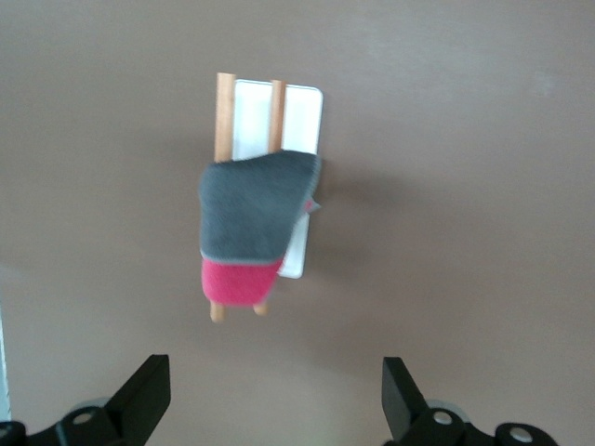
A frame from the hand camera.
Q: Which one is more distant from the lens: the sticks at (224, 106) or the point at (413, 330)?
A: The point at (413, 330)
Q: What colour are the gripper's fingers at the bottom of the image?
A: Black
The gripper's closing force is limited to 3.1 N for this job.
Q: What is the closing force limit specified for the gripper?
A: 3.1 N
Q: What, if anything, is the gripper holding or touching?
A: The gripper is not visibly holding or touching anything.
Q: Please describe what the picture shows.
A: The picture shows a grey and pink fabric item lying over two wooden sticks and a flat white rectangular object on a plain brownish-grey surface, with two black gripper fingers at the bottom edge.
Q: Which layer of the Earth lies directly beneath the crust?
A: The mantle
